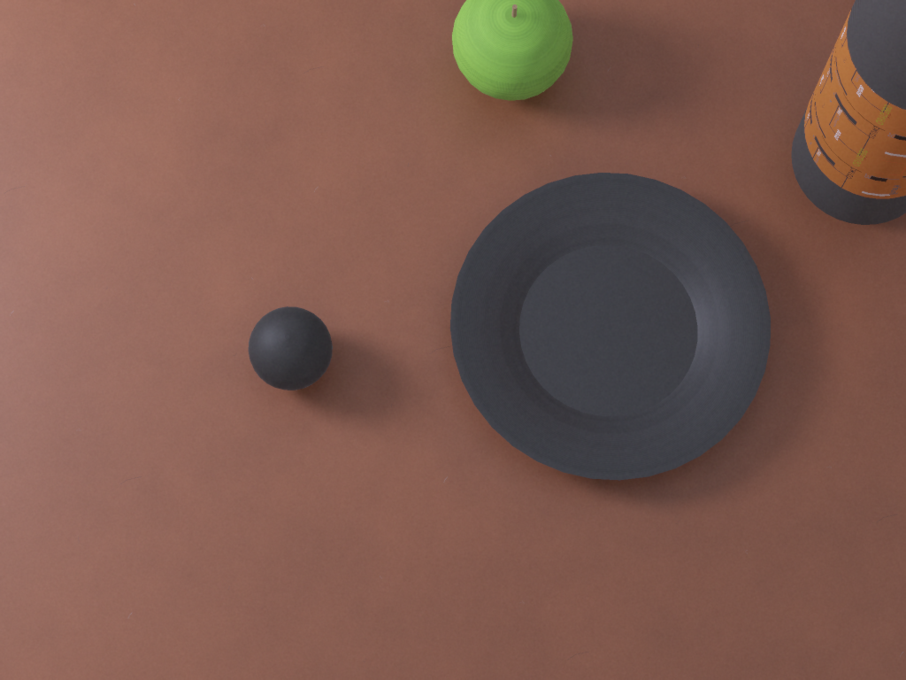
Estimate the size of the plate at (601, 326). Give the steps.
True size ~ 16.4 cm
Opposite edges: (450, 326), (770, 326)
Size in the image = 770 - 450 = 320 px
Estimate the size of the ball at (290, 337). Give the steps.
True size ~ 4.2 cm
Opposite edges: (290, 306), (290, 390)
Size in the image = 390 - 306 = 84 px
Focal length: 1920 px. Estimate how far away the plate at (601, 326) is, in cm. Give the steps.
Distance from the camera = focal length * true size / size in the image = 1920 * 16.4 / 320 = 98.4 cm
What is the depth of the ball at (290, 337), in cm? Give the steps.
Distance from the camera = focal length * true size / size in the image = 1920 * 4.2 / 84 = 96.0 cm
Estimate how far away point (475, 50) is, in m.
0.99
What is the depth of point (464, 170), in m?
1.03
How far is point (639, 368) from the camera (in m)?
0.99
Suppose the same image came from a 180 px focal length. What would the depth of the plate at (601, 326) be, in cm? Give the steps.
Distance from the camera = focal length * true size / size in the image = 180 * 16.4 / 320 = 9.2 cm
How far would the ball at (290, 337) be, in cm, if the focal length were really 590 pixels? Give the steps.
Distance from the camera = focal length * true size / size in the image = 590 * 4.2 / 84 = 29.5 cm
